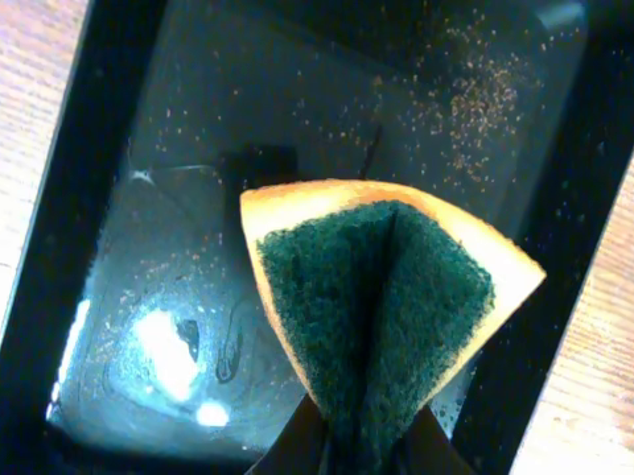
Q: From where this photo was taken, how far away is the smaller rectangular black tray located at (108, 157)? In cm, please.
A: 15.7 centimetres
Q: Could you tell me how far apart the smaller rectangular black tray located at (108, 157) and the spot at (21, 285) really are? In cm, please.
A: 5.0 centimetres
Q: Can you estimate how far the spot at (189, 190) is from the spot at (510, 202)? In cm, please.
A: 14.0 centimetres
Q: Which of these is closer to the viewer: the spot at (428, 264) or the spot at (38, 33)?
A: The spot at (428, 264)
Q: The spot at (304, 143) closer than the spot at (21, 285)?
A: No
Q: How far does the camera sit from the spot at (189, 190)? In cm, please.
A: 17.2 centimetres
